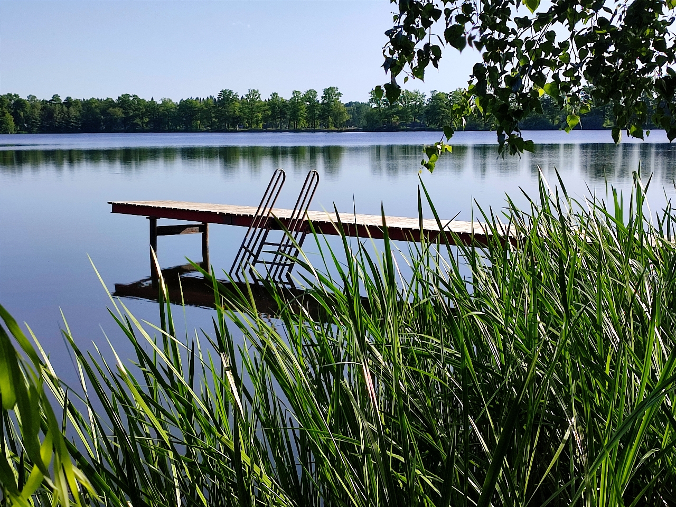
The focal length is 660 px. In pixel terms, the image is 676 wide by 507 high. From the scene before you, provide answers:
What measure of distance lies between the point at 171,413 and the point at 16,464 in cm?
59

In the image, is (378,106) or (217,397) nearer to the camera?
(217,397)

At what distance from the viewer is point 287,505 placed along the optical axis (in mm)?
1312

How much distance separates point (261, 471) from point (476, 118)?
3.29 metres

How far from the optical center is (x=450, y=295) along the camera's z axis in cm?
204

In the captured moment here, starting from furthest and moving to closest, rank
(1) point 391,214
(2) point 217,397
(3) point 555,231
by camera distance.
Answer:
1. (1) point 391,214
2. (3) point 555,231
3. (2) point 217,397

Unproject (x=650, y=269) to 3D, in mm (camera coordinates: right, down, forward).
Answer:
(1116, 58, 2371)

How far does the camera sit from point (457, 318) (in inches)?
72.9

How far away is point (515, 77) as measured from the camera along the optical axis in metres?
2.92

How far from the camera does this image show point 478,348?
1834mm

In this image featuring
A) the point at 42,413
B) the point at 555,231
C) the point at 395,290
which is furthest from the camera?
the point at 555,231

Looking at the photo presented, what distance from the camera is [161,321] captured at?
4.34 ft

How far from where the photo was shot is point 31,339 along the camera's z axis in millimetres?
5895

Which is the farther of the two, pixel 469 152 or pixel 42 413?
pixel 469 152

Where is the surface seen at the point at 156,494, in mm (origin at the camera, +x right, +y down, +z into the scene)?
(-392, 518, 1430)

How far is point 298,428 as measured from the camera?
1249 mm

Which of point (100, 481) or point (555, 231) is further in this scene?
point (555, 231)

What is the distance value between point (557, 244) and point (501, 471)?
4.14ft

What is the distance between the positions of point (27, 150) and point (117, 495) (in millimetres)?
67797

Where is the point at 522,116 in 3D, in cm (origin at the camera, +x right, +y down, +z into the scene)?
(83, -62, 299)

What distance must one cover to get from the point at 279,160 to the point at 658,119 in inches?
1692

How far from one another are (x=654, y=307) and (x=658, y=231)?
175 centimetres

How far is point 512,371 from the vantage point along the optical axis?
1.36 meters
